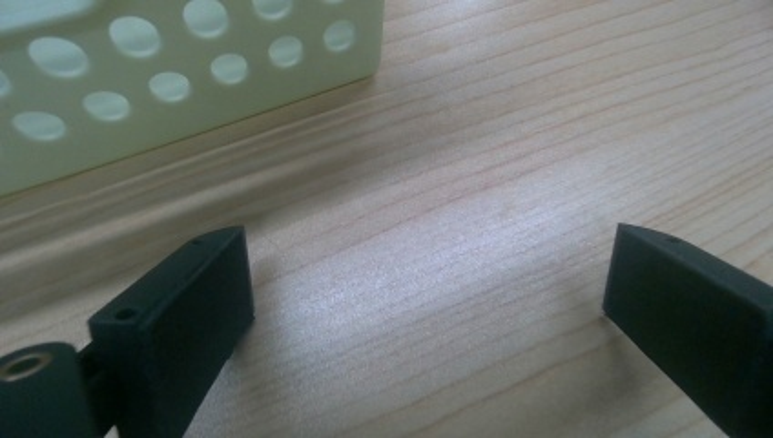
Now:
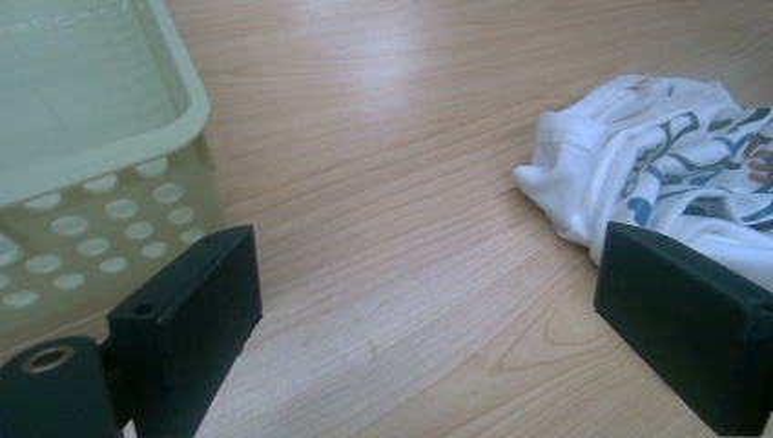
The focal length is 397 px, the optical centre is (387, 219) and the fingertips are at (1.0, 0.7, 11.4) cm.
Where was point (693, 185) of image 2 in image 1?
out of view
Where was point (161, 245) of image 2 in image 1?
[295, 43]
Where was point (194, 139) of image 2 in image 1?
out of view
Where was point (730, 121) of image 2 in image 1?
out of view
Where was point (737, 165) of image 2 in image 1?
out of view
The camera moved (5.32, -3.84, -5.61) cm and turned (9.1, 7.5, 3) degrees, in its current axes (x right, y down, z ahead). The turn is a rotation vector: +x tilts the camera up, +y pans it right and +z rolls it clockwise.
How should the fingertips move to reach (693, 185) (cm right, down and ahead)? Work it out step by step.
Same point in image 1: out of view, so can't triangulate
Depth ≈ 19.5 cm
Right of the camera ≈ 15.2 cm
Down from the camera ≈ -1.7 cm
Offset = (right, down, depth) − fingertips = (15.2, -1.7, 19.5) − (1.0, 0.7, 11.4) = (14.2, -2.4, 8.1) cm
Would closing now pinch that exact spot? no
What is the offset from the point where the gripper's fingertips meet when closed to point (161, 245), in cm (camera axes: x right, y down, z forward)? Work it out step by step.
Same point in image 1: (295, 43)
Lens distortion: small
Corrected for the turn = (295, 43) rotated by (-9.1, -7.5, -3) degrees = (237, 115)
Shift in y = 115 − 245 = -130 px
Pixels from centre = 115 − 219 = -104 px
Depth = (focal length × move down − pixels from centre × move ahead) / shift = (397 × (-3.84) − (-104) × (-5.61)) / (-130) = (-1524.48 − 583.44) / (-130) = -2107.92 / (-130) = 16.2 cm
Right of the camera = (x − centre x) × depth / focal length = (161 − 387) × 16.2 / 397 = -9.2 cm
Down from the camera = (y − centre y) × depth / focal length = (245 − 219) × 16.2 / 397 = 1.1 cm
Offset = (right, down, depth) − fingertips = (-9.2, 1.1, 16.2) − (1.0, 0.7, 11.4) = (-10.2, 0.4, 4.8) cm
Would closing now pinch that exact spot? no
